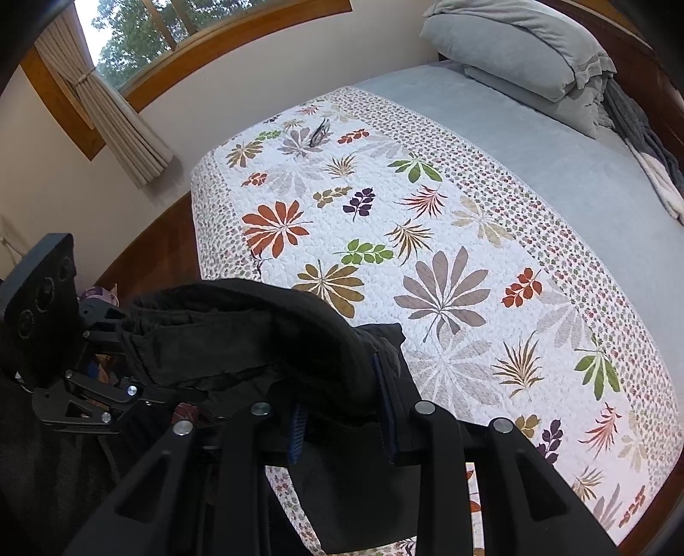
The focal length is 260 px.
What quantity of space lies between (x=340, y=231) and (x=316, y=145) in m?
0.344

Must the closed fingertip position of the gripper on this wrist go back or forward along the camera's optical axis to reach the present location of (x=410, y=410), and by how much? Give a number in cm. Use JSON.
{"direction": "back", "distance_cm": 5.3}

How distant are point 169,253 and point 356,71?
1694 millimetres

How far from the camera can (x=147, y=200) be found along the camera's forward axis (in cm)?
123.5

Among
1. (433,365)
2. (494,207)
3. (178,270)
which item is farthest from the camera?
(178,270)

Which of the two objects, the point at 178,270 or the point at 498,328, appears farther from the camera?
the point at 178,270

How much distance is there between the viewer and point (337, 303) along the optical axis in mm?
466

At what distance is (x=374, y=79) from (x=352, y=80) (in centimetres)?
60.5

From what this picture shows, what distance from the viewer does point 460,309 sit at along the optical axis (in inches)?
16.47

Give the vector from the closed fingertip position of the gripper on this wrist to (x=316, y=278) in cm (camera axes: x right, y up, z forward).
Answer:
(-5.0, 6.1, 36.6)

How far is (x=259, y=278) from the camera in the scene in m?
0.521

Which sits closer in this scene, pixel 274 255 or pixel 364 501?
pixel 364 501

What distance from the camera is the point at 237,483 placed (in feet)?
0.157

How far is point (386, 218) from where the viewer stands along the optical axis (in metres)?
0.530

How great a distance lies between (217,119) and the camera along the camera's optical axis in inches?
44.08

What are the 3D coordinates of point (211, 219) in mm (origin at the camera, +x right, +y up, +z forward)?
(-359, 200, 644)

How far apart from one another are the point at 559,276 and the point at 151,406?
615 mm

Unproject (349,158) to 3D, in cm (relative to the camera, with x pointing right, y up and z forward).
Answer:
(2.1, 35.2, 63.2)

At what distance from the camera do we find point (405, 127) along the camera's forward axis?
0.652 meters

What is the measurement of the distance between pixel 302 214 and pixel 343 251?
14.8cm

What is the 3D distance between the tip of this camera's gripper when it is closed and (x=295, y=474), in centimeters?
29.6

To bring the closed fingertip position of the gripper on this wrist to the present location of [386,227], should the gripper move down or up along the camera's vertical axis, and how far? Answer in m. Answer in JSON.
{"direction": "up", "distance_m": 0.168}

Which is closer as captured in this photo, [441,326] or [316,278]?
[441,326]

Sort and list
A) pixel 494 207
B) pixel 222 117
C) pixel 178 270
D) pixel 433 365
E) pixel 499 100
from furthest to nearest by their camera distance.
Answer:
1. pixel 178 270
2. pixel 222 117
3. pixel 499 100
4. pixel 494 207
5. pixel 433 365

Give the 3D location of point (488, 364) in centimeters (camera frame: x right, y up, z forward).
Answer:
(23.1, -11.5, 35.7)

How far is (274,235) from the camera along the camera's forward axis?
56.1 centimetres

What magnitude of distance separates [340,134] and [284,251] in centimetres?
42.8
